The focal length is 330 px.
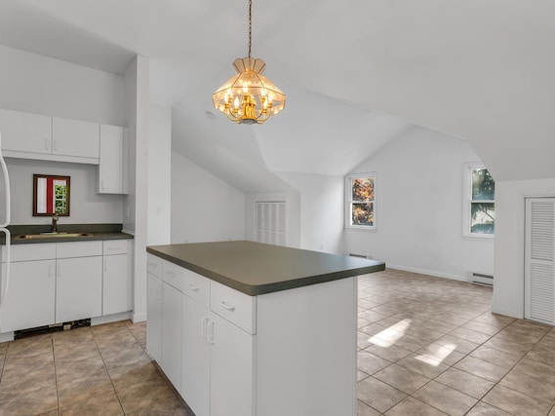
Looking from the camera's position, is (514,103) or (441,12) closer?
(441,12)

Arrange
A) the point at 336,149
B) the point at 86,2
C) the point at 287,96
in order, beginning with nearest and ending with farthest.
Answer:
the point at 86,2 → the point at 287,96 → the point at 336,149

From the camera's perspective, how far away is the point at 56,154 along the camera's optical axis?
3.49 metres

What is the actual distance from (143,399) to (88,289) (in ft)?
5.70

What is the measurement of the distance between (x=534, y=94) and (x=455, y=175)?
10.0 ft

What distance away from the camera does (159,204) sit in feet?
16.7

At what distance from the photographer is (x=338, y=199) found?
767 cm

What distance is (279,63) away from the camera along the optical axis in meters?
4.04

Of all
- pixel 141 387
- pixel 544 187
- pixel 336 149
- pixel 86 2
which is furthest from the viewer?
pixel 336 149

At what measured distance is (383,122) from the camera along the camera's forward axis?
6.00 meters

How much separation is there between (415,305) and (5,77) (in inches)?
214

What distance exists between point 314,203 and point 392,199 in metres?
1.64

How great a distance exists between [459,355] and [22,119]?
470 centimetres

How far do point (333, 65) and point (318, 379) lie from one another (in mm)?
3141

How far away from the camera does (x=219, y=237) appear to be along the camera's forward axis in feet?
27.3

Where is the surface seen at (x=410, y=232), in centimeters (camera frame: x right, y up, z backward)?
(264, -49, -645)

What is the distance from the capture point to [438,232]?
19.7ft

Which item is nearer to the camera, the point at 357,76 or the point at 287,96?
the point at 357,76

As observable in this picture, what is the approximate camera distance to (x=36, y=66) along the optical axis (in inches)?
143

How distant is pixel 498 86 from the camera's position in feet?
9.50

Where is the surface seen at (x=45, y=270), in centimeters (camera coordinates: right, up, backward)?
(-227, -61, -322)

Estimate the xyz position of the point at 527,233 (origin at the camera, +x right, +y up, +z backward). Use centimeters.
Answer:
(286, -29, -369)
